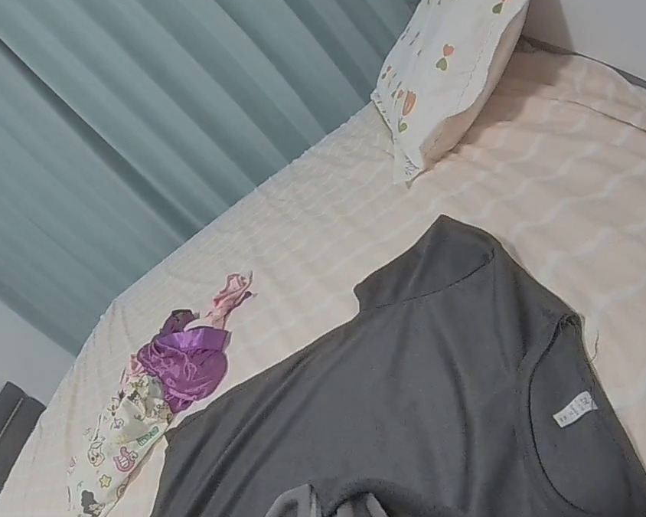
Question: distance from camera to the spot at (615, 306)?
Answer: Depth: 276 millimetres.

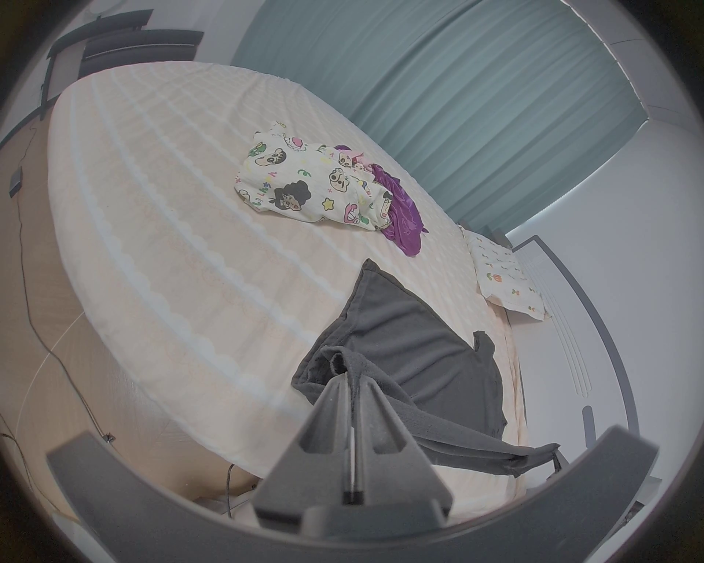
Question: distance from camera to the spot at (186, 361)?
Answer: Depth: 124 millimetres.

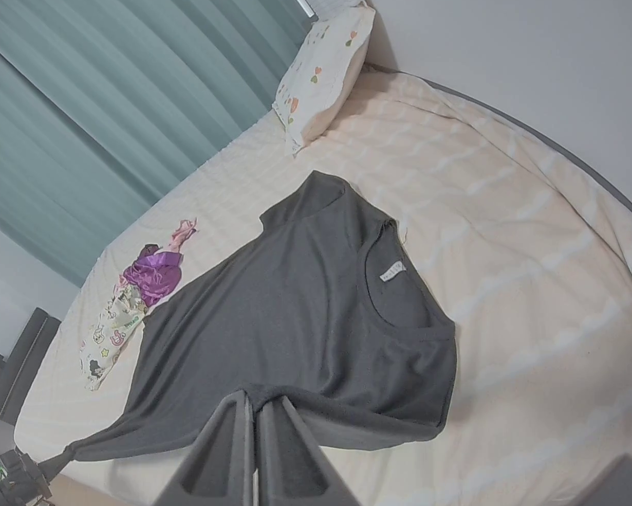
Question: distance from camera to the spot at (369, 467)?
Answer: Depth: 210 millimetres.

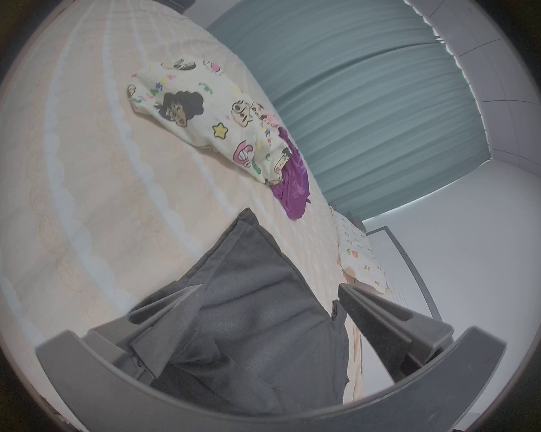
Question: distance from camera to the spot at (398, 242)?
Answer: Depth: 937 millimetres.

